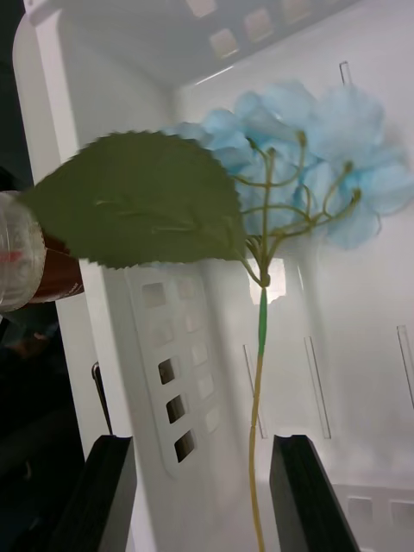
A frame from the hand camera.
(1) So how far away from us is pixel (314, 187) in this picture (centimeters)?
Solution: Looks like 22.3 centimeters.
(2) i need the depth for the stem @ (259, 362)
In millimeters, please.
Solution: I'd estimate 254 millimeters.
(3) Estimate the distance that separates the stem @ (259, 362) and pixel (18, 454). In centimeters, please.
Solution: It comes to 38.2 centimeters.
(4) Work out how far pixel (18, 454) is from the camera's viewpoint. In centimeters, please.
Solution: It's about 44.1 centimeters away.
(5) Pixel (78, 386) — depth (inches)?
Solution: Looks like 14.0 inches.
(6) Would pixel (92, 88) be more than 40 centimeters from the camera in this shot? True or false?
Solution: false
